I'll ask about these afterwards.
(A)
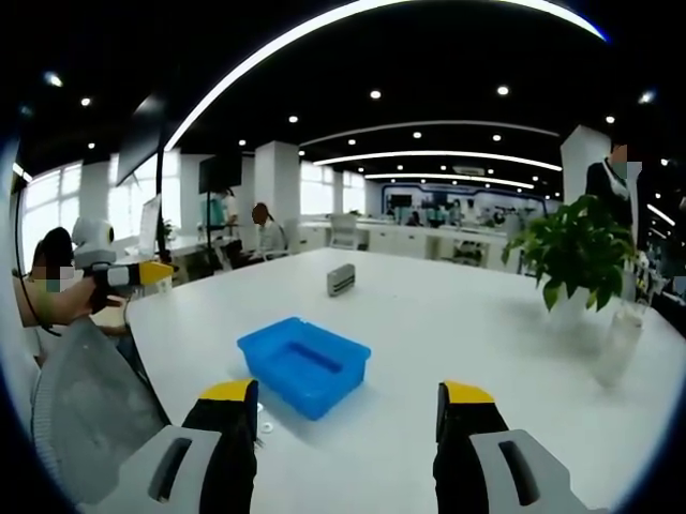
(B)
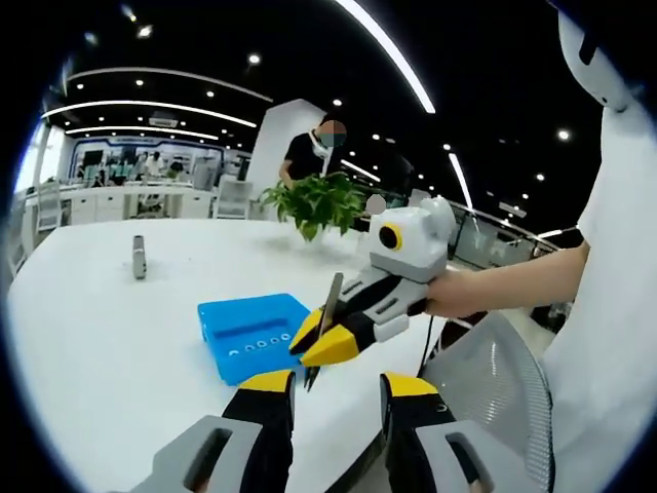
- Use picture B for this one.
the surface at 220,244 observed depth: 0.66 m
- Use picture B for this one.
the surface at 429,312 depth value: 0.25 m
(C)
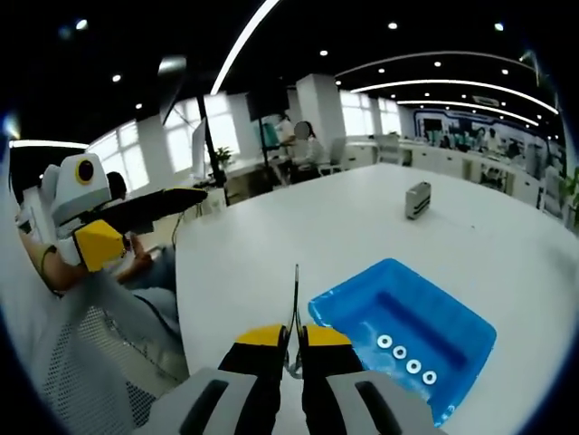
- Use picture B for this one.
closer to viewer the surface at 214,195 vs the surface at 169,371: the surface at 169,371
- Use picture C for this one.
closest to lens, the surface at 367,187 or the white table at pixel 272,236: the white table at pixel 272,236
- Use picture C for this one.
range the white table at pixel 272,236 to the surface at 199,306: 0.22 m
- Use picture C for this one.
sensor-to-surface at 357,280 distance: 0.19 m
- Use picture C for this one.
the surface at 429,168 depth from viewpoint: 1.94 m
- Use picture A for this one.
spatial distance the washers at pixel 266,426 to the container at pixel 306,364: 0.13 m
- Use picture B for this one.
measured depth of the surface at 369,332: 0.17 m
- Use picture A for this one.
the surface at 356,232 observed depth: 3.07 m
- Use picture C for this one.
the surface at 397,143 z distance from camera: 2.22 m
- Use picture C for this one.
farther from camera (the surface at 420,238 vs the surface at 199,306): the surface at 420,238
